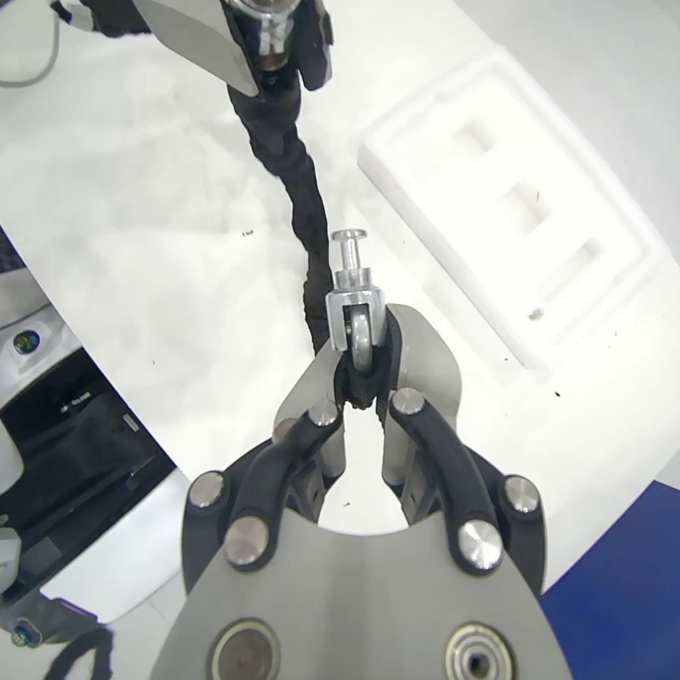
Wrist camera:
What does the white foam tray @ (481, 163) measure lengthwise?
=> 30.8 cm
